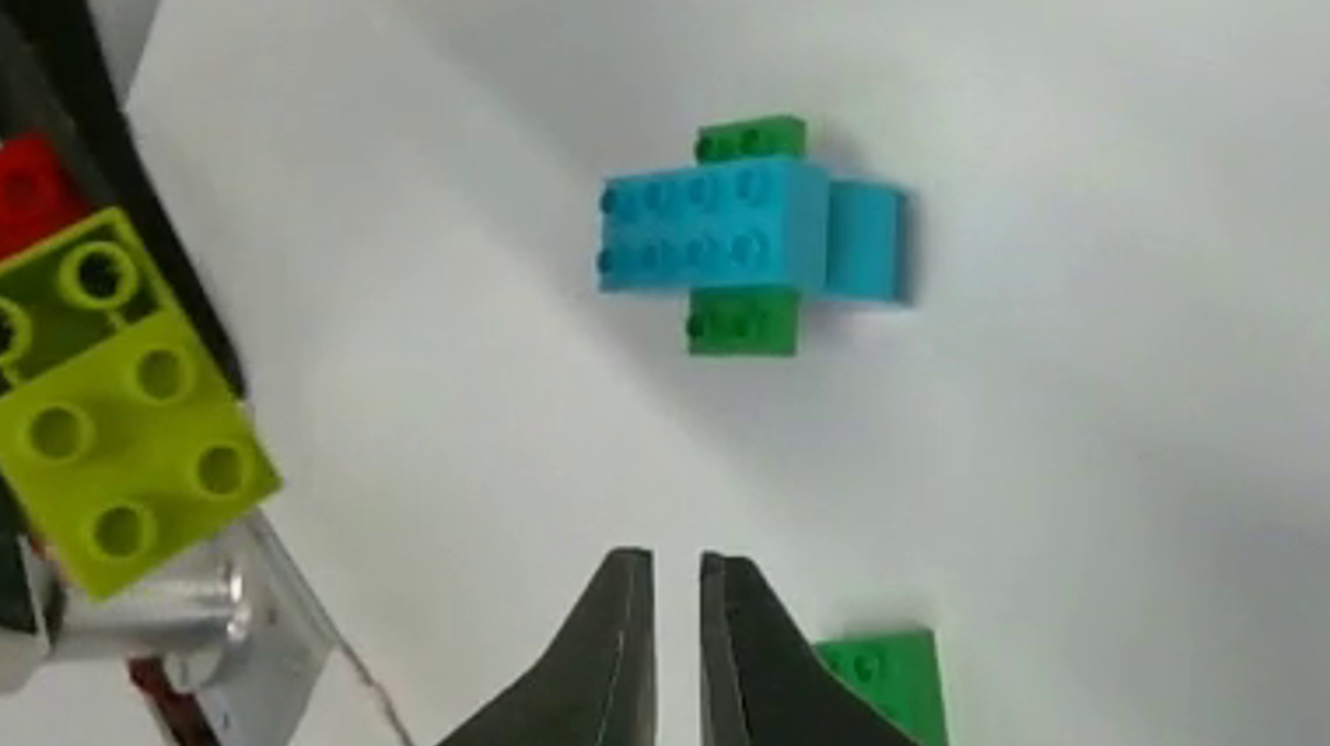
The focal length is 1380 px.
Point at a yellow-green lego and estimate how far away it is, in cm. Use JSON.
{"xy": [64, 348], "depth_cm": 19.2}
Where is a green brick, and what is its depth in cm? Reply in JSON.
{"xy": [750, 138], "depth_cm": 36.4}
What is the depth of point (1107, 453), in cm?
34.2
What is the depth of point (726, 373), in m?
0.430
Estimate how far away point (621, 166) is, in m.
0.470
